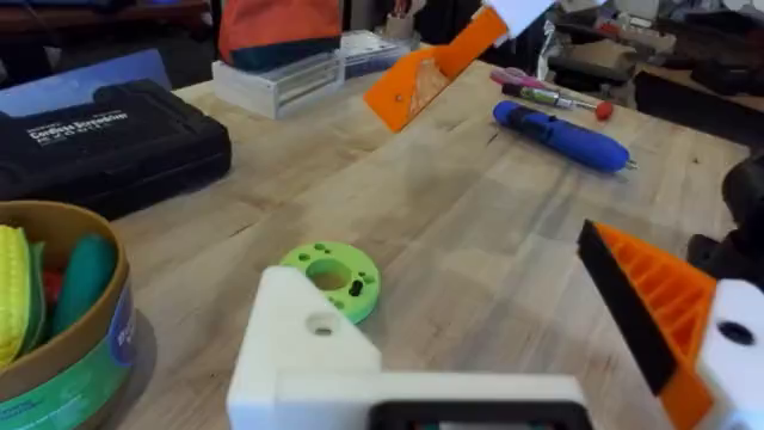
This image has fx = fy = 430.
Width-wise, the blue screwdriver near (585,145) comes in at 0.042 meters.
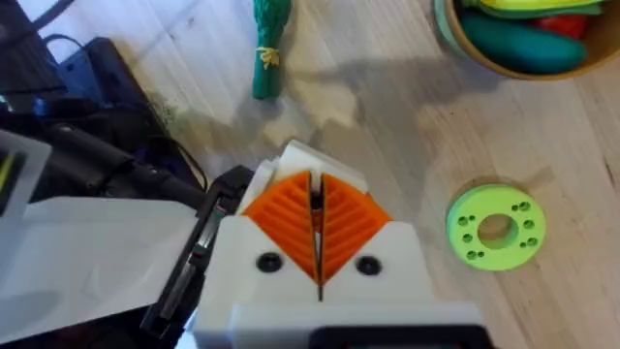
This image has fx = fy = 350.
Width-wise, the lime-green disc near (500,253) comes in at 0.090 meters.
